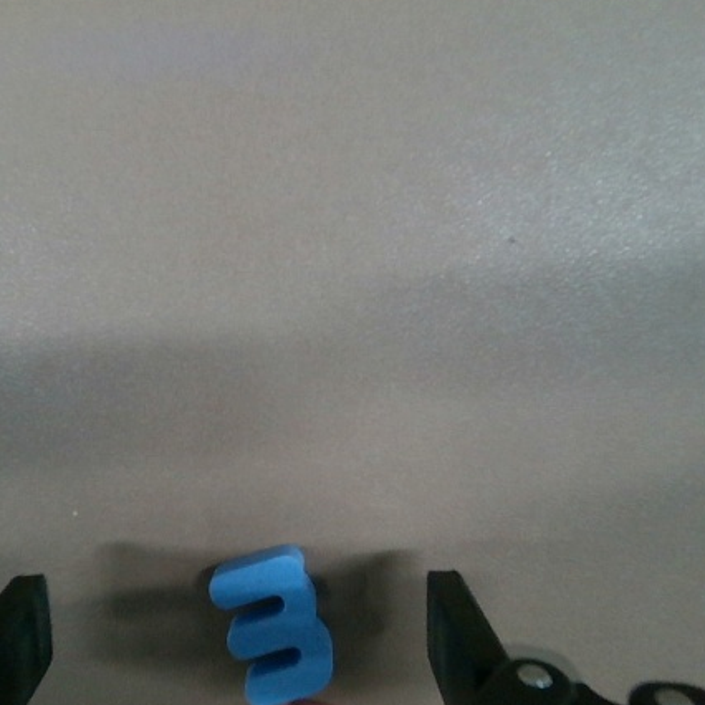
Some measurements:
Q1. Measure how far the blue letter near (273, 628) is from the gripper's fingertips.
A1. 1.4 cm

